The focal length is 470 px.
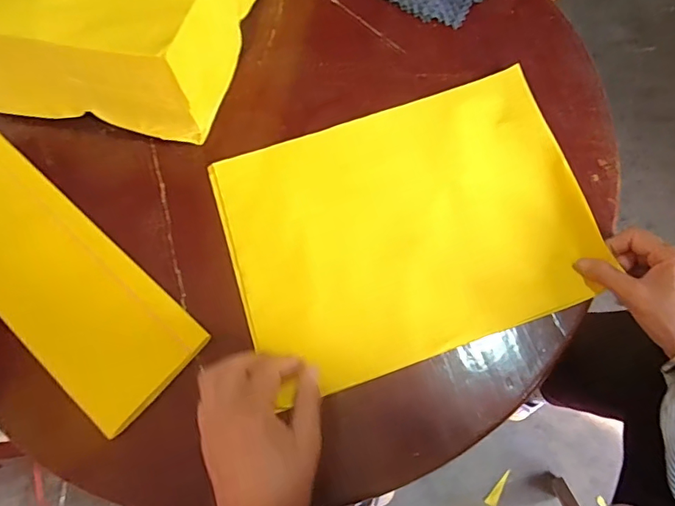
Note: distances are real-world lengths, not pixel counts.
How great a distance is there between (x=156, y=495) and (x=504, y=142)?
1.575ft

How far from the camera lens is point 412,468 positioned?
41.8cm

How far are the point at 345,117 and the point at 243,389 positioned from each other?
32.5 cm

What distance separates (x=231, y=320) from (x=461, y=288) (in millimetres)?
227

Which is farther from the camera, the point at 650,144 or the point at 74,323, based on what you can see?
the point at 650,144

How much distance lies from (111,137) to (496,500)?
0.82m

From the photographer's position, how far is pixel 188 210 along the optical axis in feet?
1.71

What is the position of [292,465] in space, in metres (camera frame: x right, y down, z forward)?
(-0.030, 0.153, 0.346)

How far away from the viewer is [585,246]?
0.43 metres

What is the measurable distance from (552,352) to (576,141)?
0.23 m

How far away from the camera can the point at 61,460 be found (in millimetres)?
456

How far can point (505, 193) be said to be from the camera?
0.48 m

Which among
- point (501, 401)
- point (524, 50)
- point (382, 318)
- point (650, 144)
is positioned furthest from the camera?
point (650, 144)

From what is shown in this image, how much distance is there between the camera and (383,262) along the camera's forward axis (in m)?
0.48

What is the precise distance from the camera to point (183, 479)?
17.85 inches

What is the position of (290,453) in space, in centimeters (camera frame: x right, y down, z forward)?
(-3.2, 14.5, 34.9)

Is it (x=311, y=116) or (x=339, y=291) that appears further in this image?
(x=311, y=116)

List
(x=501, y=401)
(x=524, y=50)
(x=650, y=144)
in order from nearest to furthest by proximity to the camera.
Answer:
1. (x=501, y=401)
2. (x=524, y=50)
3. (x=650, y=144)

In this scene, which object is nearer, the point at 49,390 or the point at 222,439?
the point at 222,439

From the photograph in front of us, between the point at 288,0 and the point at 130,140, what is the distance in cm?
25.8

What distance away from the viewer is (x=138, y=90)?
47.3 centimetres

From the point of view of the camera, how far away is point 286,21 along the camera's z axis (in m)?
0.59

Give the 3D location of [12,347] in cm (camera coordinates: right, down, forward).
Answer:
(-30.3, 8.9, 49.3)
